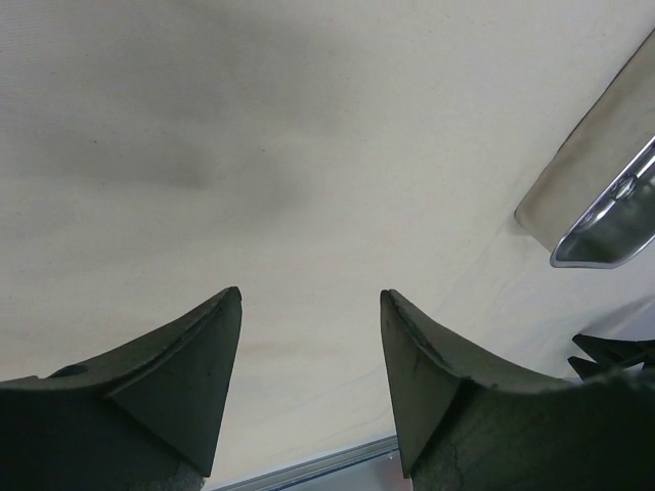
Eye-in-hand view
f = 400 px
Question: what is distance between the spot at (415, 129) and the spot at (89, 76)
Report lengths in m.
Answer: 0.142 m

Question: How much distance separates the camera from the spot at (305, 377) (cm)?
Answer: 33.1 cm

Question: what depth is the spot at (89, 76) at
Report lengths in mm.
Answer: 127 mm

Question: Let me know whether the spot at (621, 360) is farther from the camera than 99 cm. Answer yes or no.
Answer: no

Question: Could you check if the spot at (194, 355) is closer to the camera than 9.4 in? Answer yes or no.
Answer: yes

